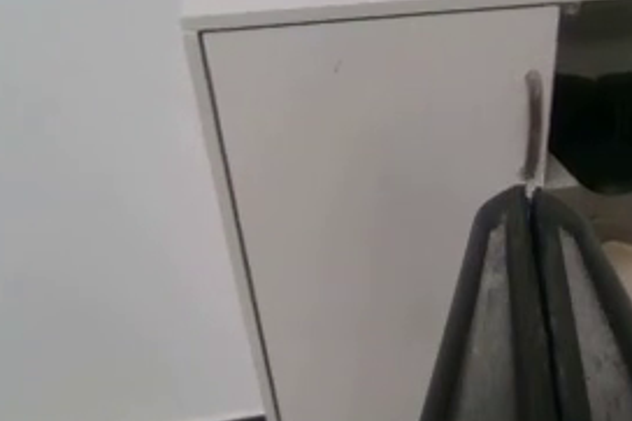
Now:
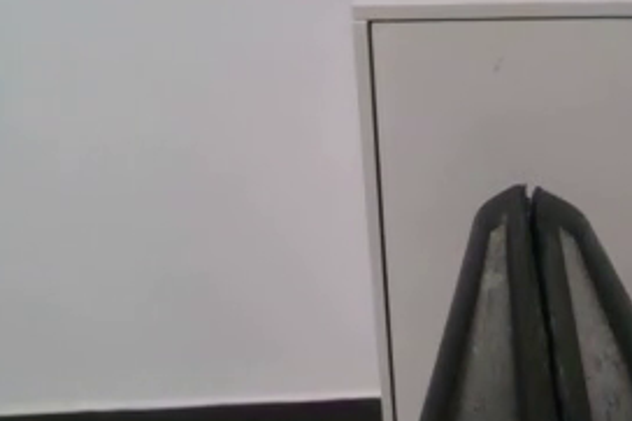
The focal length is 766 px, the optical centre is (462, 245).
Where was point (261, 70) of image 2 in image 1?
[107, 91]
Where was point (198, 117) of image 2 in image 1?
[44, 145]
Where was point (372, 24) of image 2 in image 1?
[203, 34]
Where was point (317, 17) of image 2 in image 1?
[160, 32]
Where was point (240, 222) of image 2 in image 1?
[103, 250]
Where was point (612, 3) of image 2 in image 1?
out of view
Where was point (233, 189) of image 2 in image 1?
[92, 217]
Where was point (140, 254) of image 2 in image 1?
out of view
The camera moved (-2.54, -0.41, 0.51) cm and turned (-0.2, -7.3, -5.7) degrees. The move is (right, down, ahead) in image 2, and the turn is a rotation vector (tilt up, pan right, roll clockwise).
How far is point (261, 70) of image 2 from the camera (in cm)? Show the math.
In image 1: (107, 91)
Lens distortion: small
Without the rotation = (107, 91) rotated by (0.2, 7.3, 5.7) degrees = (235, 67)
Disparity in x = 235 - 261 = -26 px
Pixels from centre = 235 - 462 = -227 px
Depth = (focal length * move right - pixels from centre * move ahead) / disparity = (766 * (-2.54) - (-227) * 0.51) / (-26) = (-1945.64 - (-115.77)) / (-26) = -1829.87 / (-26) = 70.4 cm
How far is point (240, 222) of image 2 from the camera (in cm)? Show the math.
In image 1: (103, 250)
Lens distortion: small
Without the rotation = (103, 250) rotated by (0.2, 7.3, 5.7) degrees = (217, 218)
Disparity in x = 217 - 240 = -23 px
Pixels from centre = 217 - 462 = -245 px
Depth = (focal length * move right - pixels from centre * move ahead) / disparity = (766 * (-2.54) - (-245) * 0.51) / (-23) = (-1945.64 - (-124.95)) / (-23) = -1820.69 / (-23) = 79.2 cm
